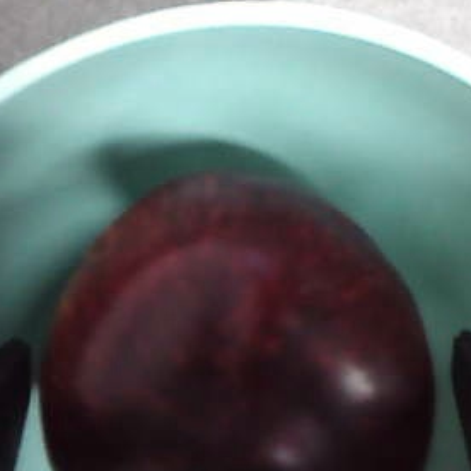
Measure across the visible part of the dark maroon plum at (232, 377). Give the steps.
Physical size ≈ 5.5 cm
Opposite edges: (41, 377), (432, 377)
Apparent size = 432 − 41 = 391 px
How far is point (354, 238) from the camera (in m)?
0.115
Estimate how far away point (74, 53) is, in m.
0.103
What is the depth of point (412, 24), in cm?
16.4
